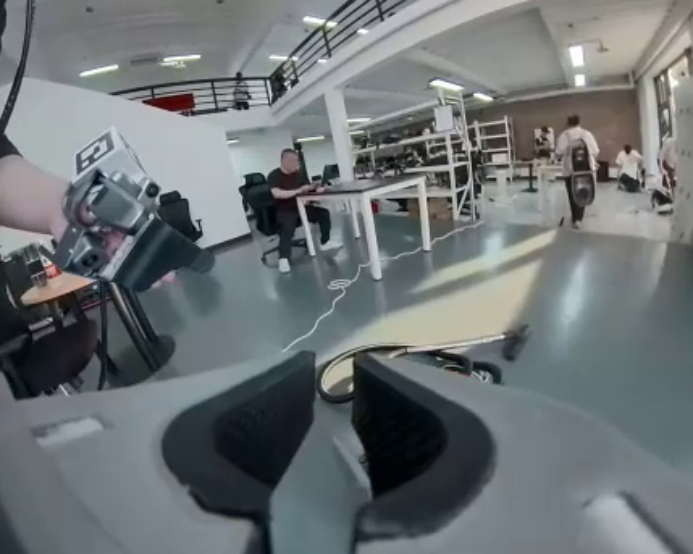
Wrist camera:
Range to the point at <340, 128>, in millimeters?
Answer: 3699 mm
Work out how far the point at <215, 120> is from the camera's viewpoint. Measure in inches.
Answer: 159.9 in
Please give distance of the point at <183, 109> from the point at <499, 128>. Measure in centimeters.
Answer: 798.4 cm
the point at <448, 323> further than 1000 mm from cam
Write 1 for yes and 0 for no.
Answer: 1
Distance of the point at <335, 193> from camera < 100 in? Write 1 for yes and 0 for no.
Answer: 1
